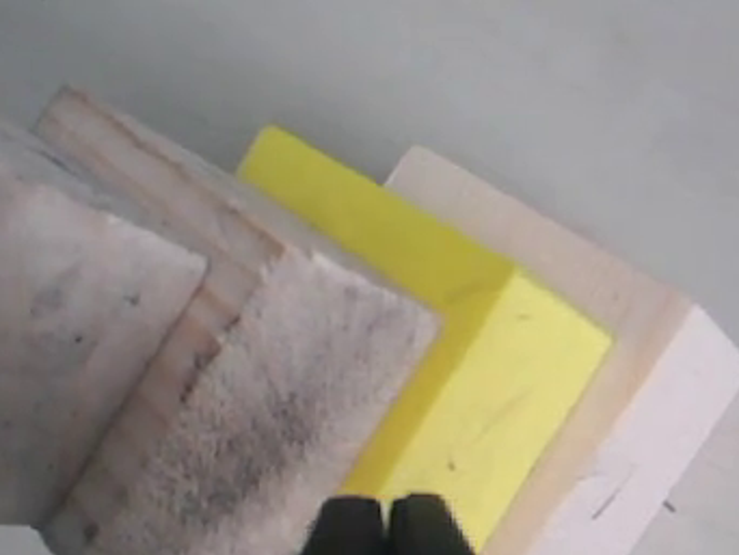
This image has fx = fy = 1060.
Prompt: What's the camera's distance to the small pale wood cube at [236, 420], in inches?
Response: 5.5 in.

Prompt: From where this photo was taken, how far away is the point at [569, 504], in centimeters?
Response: 22.3 cm.

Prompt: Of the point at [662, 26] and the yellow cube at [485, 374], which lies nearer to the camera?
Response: The yellow cube at [485, 374].

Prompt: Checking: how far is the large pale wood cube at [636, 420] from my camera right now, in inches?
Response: 8.9 in.

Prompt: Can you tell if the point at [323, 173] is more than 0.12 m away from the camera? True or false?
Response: True.

